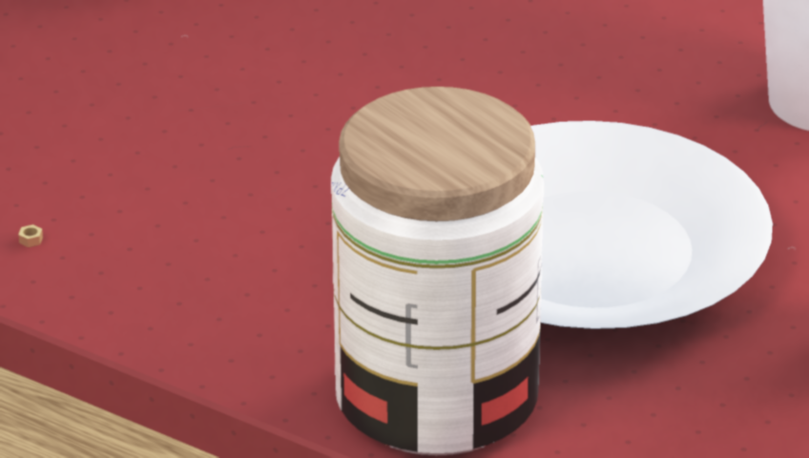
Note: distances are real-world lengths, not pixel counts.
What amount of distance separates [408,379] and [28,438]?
1222 mm

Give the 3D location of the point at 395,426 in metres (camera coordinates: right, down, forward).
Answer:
(-0.004, 0.082, 1.411)

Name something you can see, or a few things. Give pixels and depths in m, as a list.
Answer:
- jar (437,270): 1.359 m

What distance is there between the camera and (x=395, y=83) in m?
1.656

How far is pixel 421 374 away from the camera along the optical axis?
139.0cm

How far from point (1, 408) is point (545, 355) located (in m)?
1.191

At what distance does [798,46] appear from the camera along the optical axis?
1591mm

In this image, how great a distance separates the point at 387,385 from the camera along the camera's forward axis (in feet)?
4.593

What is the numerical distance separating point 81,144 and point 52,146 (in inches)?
0.53

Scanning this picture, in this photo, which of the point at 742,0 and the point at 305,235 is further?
the point at 742,0

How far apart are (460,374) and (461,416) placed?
0.022m

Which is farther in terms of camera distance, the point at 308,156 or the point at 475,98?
the point at 308,156

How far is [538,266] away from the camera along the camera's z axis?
4.585 feet

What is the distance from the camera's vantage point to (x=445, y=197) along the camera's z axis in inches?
52.88

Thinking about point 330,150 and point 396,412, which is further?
point 330,150

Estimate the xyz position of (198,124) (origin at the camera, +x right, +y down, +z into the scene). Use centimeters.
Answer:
(-9.9, -5.0, 162.7)

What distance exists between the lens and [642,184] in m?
1.571

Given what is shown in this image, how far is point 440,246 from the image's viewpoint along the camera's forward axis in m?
1.352
